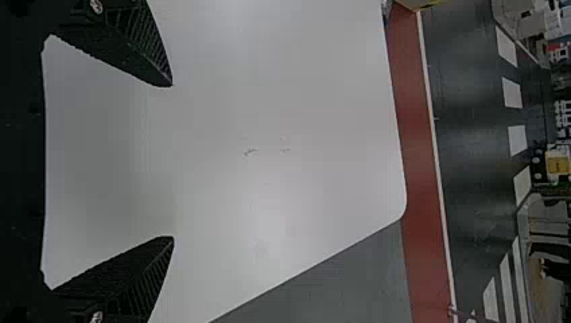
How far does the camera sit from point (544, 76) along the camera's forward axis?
9246 mm

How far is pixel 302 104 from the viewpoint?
1.145ft

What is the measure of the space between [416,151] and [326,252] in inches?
95.23

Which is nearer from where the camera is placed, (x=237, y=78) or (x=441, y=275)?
(x=237, y=78)

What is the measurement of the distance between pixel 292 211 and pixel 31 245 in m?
0.246

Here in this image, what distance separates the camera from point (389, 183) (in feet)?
1.562

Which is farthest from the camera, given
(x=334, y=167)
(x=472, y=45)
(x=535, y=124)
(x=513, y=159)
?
(x=535, y=124)

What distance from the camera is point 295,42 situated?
349 millimetres

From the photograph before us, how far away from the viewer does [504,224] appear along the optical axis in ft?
14.591

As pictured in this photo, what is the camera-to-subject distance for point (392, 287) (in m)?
2.030

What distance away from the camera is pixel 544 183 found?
6.731m

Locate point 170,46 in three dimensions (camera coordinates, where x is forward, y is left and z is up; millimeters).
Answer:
(243, 100, 95)

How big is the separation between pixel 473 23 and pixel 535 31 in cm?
339.1

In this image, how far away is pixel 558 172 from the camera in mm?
6564

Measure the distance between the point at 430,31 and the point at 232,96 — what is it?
10.964 ft

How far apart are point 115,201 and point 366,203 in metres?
0.325

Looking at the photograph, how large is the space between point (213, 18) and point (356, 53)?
241 mm

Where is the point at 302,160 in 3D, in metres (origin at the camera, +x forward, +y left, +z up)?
(0.340, -0.014, -0.001)

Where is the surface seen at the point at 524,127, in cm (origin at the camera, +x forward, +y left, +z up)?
(659.2, -534.3, 75.4)

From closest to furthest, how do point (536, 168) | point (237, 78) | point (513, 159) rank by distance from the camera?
point (237, 78) → point (513, 159) → point (536, 168)

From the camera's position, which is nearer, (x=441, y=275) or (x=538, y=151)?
(x=441, y=275)

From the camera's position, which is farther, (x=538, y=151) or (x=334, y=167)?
(x=538, y=151)

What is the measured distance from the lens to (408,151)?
95.13 inches
